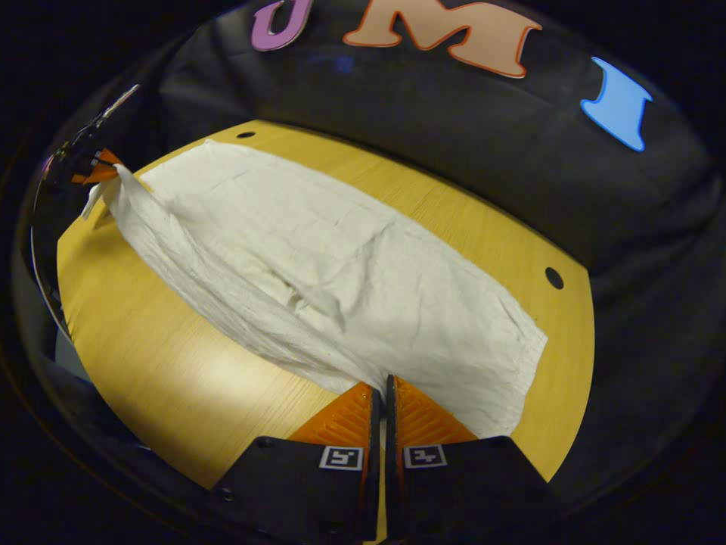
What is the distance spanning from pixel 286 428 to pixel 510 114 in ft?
1.846

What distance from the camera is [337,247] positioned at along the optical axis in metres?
0.293

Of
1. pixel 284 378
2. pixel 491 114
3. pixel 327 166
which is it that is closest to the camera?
pixel 284 378

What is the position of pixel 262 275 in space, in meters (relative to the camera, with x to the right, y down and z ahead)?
(-0.110, 0.003, 0.250)

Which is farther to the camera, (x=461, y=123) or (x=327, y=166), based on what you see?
(x=327, y=166)

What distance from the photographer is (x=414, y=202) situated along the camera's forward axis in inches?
16.04

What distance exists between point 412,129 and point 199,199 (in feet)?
1.313

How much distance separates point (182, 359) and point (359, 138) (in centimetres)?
54.0

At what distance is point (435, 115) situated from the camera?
334 millimetres

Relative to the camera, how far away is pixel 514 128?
27.8 centimetres

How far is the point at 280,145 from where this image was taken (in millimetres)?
460

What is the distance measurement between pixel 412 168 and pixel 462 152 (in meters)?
0.129

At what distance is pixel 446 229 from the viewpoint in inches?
14.89

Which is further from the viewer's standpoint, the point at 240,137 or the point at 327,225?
the point at 240,137

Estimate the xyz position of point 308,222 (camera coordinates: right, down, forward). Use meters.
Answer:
(-0.073, -0.077, 0.314)

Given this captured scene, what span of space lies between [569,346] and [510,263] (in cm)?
19.7

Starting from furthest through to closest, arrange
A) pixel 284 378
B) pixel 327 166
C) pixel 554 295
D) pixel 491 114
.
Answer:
1. pixel 327 166
2. pixel 554 295
3. pixel 491 114
4. pixel 284 378

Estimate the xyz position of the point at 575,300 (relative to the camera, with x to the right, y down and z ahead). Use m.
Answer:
(0.414, 0.060, 0.334)

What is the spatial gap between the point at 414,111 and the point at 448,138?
0.087 meters

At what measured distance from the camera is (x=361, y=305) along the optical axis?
0.248m

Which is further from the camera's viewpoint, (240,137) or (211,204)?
(240,137)

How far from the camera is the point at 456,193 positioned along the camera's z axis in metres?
0.452

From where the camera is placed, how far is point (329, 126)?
45.4 centimetres
